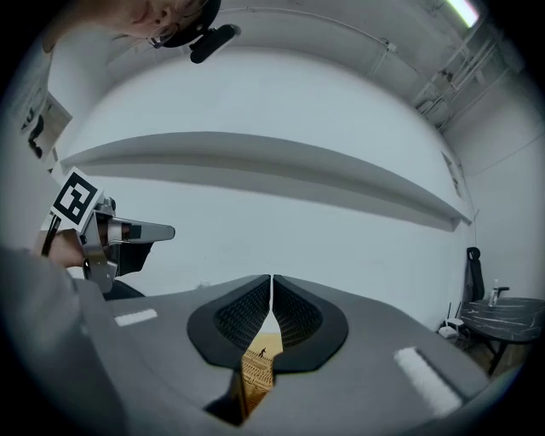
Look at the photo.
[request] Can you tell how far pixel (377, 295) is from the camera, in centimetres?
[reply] 47.1
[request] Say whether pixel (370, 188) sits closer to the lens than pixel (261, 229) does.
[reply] no
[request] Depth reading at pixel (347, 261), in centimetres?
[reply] 50.6
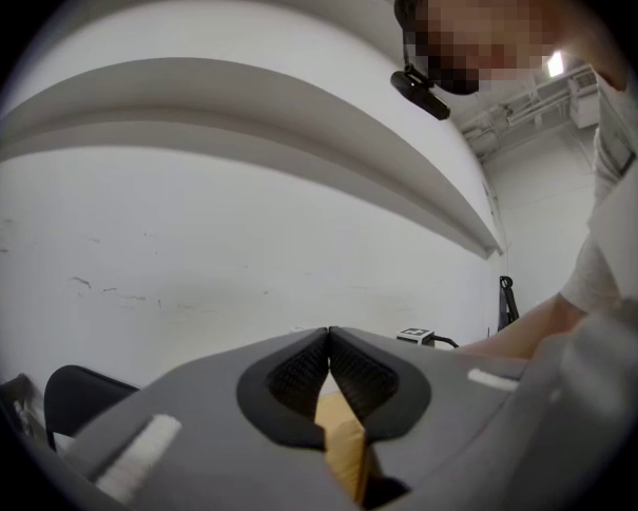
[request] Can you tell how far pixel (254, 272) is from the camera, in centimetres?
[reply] 32.1
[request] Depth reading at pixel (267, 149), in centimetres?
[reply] 37.1
